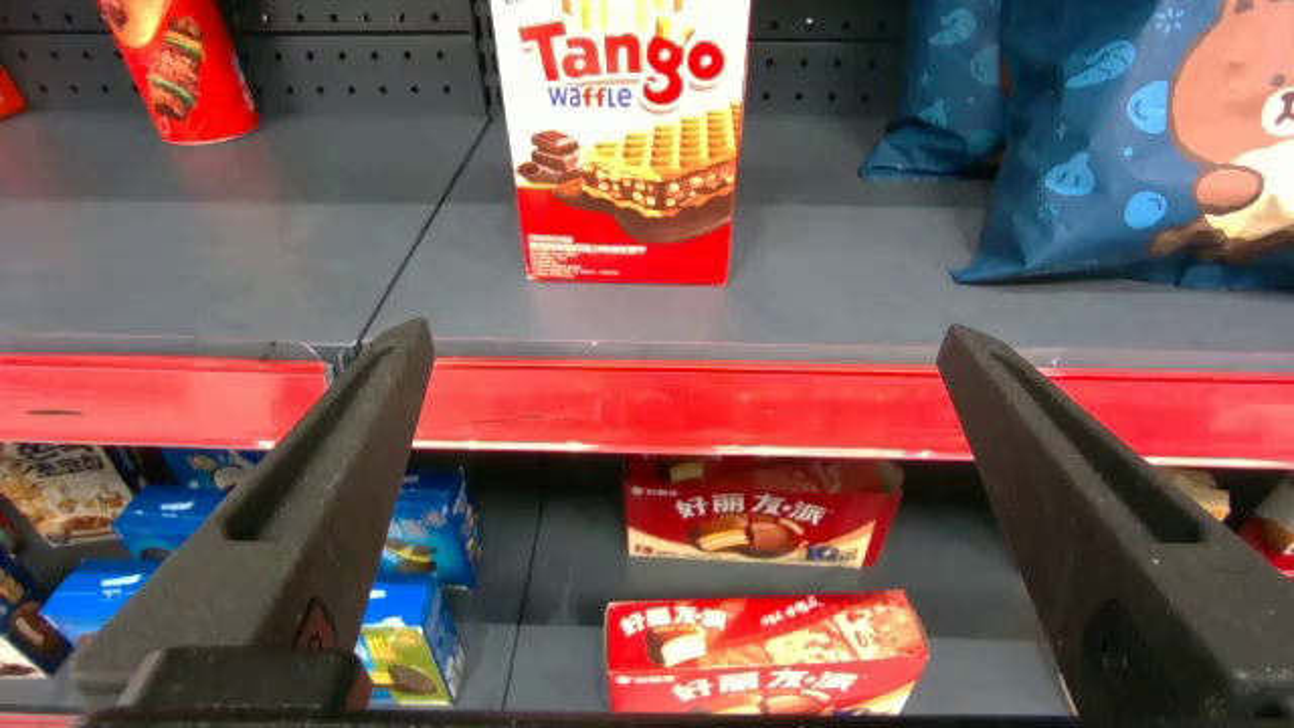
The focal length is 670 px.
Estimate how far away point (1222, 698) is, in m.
0.06
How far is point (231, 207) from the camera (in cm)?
40.0
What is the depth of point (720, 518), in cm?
63.9
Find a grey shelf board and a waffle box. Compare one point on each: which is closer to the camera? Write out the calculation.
Grey shelf board: pixel (842, 294), depth ≈ 31.7 cm
Waffle box: pixel (621, 69), depth ≈ 28.5 cm
Depths: 28.5 < 31.7
Closer to the camera: waffle box
